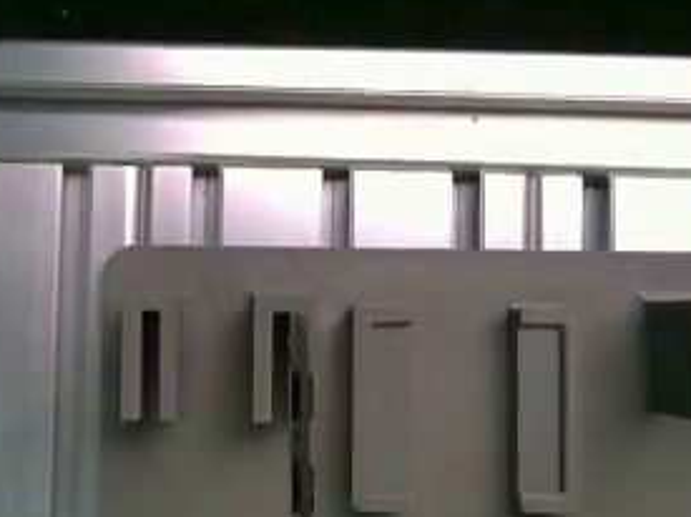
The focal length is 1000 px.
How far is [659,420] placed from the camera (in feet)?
0.990

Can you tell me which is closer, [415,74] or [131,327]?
[131,327]

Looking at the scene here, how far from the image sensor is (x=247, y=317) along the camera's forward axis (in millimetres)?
291

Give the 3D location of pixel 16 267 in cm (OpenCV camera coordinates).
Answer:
(-9.9, 0.3, 29.1)

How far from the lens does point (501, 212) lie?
307 millimetres

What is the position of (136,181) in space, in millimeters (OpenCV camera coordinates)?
(-63, -23, 297)

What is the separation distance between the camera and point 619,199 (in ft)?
1.022

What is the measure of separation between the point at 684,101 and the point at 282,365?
147mm

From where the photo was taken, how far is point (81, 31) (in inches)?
41.49

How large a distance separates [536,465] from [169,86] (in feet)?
0.505

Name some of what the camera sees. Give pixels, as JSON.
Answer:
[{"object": "ram", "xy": [300, 505]}]

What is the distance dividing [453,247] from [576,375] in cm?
5.2

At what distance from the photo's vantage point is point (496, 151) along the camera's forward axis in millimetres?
308

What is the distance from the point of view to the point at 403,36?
43.14 inches

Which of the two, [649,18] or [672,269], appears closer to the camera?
[672,269]

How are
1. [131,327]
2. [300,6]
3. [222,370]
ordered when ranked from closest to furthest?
1. [131,327]
2. [222,370]
3. [300,6]

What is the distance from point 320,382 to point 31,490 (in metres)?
0.092

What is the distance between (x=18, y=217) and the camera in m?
0.292
